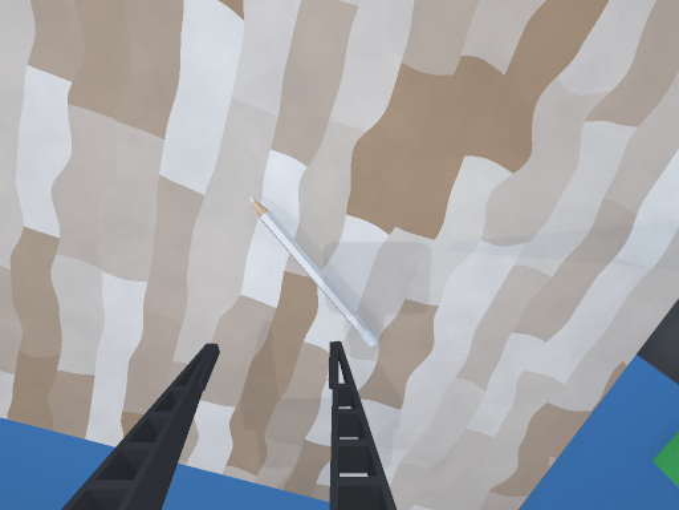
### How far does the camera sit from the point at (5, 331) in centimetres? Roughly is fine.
about 25 cm

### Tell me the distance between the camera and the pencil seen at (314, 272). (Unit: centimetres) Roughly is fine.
about 22 cm

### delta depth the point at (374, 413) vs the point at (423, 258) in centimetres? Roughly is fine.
about 4 cm

